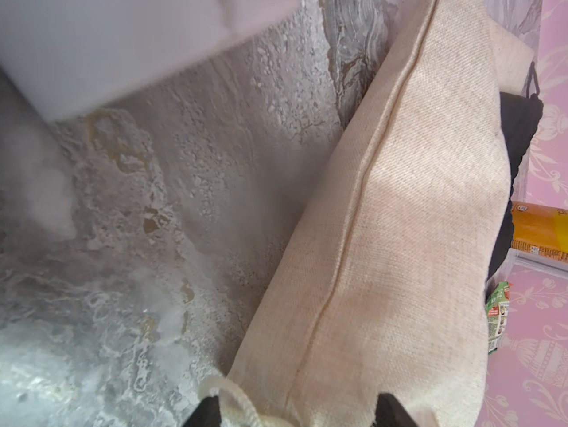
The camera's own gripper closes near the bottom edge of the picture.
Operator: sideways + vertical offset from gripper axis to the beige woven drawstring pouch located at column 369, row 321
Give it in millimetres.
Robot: Right: 27 millimeters and up: 8 millimeters
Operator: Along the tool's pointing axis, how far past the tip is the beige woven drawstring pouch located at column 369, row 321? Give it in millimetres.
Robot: 29 millimeters
